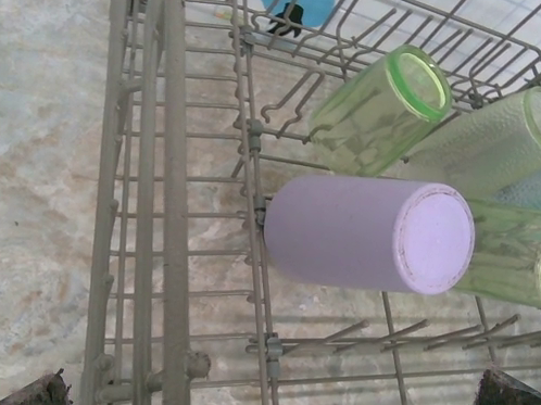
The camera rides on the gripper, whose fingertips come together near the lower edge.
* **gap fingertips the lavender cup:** 15.6 cm
